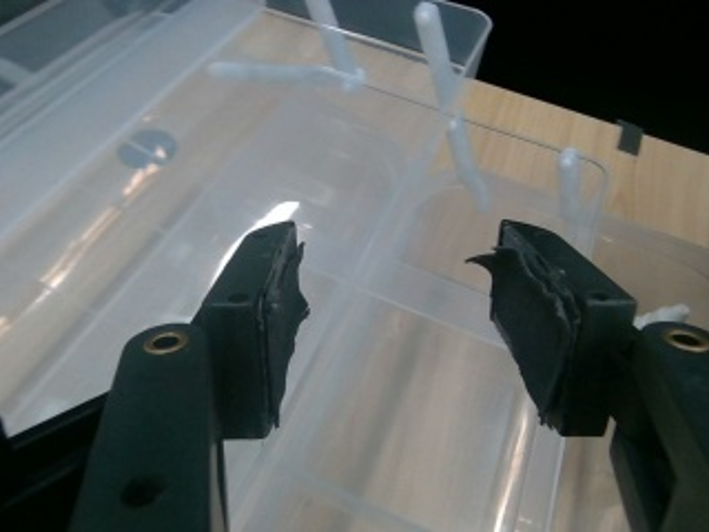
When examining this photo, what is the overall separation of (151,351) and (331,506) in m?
0.233

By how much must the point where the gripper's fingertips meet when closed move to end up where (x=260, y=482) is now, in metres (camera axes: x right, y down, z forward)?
(-0.066, 0.121, 0.163)

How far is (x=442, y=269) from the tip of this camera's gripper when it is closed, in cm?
26.2

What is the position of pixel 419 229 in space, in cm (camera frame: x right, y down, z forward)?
(5.3, -3.0, 38.8)

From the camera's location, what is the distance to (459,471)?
28.5cm

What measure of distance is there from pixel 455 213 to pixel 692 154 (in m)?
0.270

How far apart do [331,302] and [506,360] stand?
127mm

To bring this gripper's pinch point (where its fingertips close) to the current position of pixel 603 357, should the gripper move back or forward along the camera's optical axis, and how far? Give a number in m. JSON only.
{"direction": "back", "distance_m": 0.031}

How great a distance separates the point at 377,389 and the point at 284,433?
64 mm

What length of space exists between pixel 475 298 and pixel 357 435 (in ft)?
0.437

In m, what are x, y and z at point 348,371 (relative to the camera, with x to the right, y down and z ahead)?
(-0.003, 0.069, 0.316)

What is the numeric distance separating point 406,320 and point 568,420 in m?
0.256

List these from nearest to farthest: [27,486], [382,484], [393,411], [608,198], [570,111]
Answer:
[27,486] < [382,484] < [393,411] < [608,198] < [570,111]

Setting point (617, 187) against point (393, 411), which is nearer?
point (393, 411)

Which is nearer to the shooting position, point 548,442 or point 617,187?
point 548,442

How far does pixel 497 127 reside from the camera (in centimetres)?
46.5

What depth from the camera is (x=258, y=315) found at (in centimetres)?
7.9

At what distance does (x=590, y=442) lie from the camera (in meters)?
0.299

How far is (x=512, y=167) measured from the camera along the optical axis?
437 millimetres

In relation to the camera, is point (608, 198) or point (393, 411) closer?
point (393, 411)

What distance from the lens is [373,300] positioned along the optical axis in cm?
34.7

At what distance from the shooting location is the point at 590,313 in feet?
0.255

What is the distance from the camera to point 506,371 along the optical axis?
1.057 feet

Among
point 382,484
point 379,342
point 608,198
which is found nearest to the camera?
point 382,484

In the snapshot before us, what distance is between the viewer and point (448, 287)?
358 millimetres

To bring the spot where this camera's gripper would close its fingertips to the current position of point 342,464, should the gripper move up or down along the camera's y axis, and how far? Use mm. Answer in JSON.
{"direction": "down", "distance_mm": 115}

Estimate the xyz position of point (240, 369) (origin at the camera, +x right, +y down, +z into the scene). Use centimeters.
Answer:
(-1.9, 1.7, 8.0)
